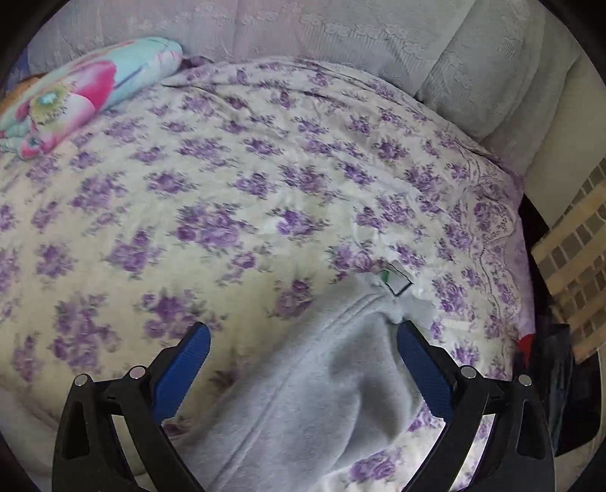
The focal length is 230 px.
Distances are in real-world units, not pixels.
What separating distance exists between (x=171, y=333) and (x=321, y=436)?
12.5 cm

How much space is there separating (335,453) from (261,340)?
0.327 ft

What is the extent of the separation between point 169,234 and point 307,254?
13.5 cm

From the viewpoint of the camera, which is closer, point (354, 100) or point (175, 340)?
point (175, 340)

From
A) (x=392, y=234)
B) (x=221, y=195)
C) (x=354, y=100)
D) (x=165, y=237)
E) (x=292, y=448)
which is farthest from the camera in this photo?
(x=354, y=100)

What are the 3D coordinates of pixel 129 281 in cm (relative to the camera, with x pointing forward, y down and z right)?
(15.0, 1.8, -14.2)

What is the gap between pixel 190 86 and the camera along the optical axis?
352mm

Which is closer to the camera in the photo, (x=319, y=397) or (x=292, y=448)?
(x=292, y=448)

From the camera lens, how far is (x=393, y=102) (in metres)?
0.381

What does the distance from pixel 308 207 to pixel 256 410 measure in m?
0.224

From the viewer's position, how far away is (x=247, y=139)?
1.081ft

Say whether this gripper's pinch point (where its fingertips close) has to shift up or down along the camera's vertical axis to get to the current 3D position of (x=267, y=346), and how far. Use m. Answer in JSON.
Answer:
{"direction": "down", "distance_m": 0.030}

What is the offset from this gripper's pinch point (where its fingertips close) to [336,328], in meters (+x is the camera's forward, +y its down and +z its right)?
(0.025, 0.012, 0.021)

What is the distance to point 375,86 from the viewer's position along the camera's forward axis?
375mm

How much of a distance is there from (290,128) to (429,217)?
0.957ft

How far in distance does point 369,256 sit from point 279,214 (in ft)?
0.362

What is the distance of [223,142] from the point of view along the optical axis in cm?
30.8

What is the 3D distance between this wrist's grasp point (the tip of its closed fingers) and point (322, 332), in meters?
0.025

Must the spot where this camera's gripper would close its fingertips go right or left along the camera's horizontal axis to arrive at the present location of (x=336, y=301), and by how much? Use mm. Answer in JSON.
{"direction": "right", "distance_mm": 22}

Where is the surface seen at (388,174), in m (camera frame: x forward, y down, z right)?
(0.373, -0.148, 0.147)

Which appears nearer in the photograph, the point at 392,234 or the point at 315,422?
the point at 315,422

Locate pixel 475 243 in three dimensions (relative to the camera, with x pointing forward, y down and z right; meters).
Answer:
(0.379, -0.029, 0.345)

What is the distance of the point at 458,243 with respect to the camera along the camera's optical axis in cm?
37.0

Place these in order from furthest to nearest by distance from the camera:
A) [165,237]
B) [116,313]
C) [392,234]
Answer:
[392,234], [165,237], [116,313]

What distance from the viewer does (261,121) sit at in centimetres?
34.9

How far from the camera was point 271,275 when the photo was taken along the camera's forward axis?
0.203m

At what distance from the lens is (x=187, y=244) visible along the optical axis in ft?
0.617
